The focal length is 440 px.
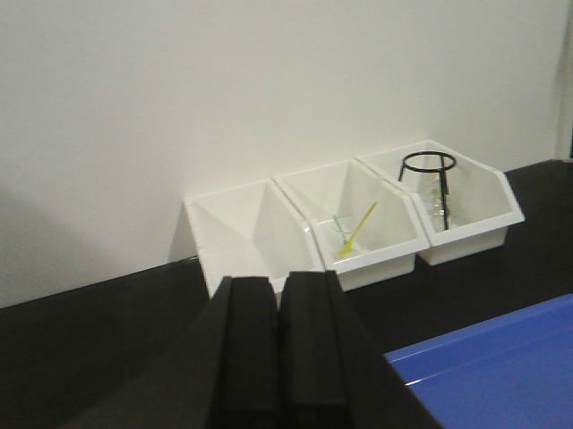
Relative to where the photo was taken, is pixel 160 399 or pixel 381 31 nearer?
pixel 160 399

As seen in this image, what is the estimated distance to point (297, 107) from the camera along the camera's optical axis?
2.396ft

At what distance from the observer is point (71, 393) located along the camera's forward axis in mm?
532

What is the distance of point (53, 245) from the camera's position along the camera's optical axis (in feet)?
2.277

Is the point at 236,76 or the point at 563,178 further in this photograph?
the point at 563,178

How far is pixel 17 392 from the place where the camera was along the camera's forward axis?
542mm

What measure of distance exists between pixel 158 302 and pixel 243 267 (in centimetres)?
14.0

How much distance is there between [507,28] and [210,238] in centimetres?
64.3

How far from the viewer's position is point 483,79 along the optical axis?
81.9 cm

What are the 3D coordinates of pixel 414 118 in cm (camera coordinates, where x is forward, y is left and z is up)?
(80.6, -25.1, 13.8)

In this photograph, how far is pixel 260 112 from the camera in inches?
28.08

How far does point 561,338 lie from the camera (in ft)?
1.676

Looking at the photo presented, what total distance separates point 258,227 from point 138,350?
0.282 m

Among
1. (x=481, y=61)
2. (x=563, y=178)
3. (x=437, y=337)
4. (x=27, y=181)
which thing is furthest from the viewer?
(x=563, y=178)

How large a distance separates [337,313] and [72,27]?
61.9 cm

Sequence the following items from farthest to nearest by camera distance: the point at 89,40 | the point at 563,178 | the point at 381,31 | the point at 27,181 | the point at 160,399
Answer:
the point at 563,178, the point at 381,31, the point at 27,181, the point at 89,40, the point at 160,399

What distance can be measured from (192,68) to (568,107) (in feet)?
2.468

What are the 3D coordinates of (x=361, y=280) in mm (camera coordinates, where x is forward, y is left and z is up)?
(630, -122, -124)

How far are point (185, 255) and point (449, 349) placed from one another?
452mm

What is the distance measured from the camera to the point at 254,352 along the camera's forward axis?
8.8 cm

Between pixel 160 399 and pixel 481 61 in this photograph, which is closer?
pixel 160 399

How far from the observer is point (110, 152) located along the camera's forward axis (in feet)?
2.187

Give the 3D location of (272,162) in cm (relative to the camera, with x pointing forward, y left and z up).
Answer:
(75.4, 0.6, 5.4)
